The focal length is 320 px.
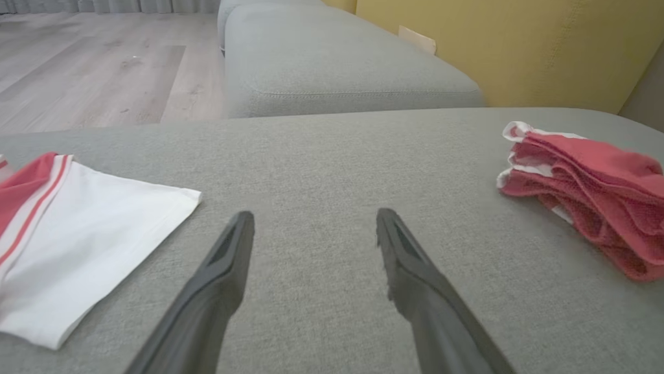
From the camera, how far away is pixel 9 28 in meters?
2.217

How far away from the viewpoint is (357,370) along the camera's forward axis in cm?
15.9

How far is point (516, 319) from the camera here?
7.51 inches

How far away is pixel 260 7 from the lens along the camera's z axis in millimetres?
1222

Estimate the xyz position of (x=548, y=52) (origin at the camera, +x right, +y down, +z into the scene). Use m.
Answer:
(0.434, -0.271, 0.647)

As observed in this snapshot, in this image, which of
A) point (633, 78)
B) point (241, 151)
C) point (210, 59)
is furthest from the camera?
point (210, 59)

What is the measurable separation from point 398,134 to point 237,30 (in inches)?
33.50

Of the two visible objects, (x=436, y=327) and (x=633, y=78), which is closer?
(x=436, y=327)

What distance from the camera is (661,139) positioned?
480 mm

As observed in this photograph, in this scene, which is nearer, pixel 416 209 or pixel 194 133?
pixel 416 209

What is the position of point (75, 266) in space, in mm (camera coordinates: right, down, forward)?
(-154, 48, 177)

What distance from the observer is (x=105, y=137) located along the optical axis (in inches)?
12.71

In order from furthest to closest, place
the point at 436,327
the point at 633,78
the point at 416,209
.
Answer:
the point at 633,78
the point at 416,209
the point at 436,327

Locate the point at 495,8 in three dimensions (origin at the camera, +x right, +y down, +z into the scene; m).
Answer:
(0.377, -0.414, 0.743)

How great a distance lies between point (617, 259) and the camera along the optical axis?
234 millimetres

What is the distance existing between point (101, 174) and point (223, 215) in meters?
0.112

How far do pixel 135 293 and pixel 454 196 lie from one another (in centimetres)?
24.6

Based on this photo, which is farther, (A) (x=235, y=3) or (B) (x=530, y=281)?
(A) (x=235, y=3)

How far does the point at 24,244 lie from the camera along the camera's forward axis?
0.181 m

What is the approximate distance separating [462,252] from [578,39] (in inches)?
25.21

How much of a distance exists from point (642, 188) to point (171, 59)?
2130mm

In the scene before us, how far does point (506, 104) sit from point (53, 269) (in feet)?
2.732

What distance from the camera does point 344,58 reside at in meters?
0.703
